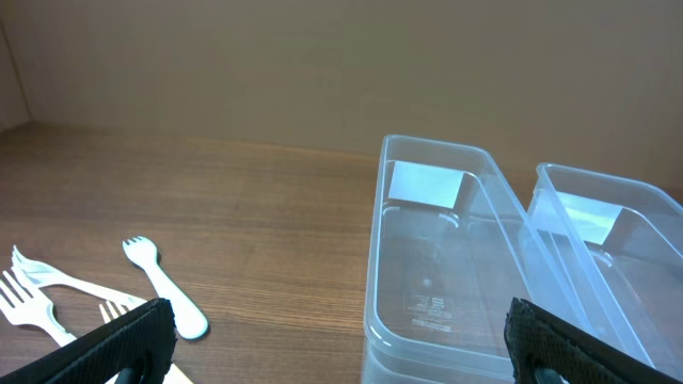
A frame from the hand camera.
<question>A stop to keep the white handle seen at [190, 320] from being dragged toward the gripper should go on which side of the white handle, right or left, in the camera's view?</question>
<answer>right</answer>
<question>After turning this image 90 degrees to the right, is the white handle in the bottom or top half?</question>
<answer>top</answer>
